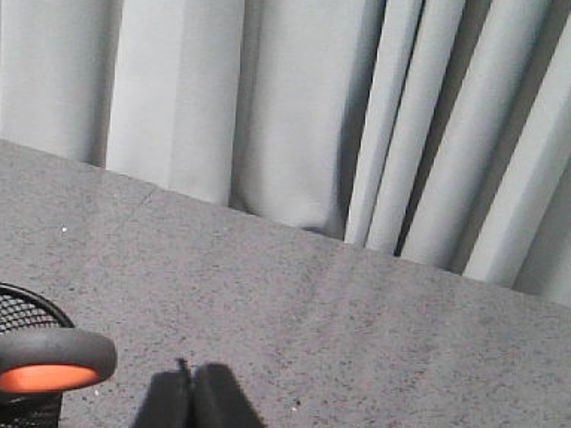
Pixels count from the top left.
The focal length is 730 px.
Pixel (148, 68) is 108 mm above the table.
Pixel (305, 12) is 187 mm above the table.
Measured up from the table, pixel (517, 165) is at 108 mm.
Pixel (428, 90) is 152 mm above the table.
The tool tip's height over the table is 203 mm.
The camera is 282 mm above the table.
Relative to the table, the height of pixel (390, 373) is 0 mm.
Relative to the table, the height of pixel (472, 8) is 221 mm.
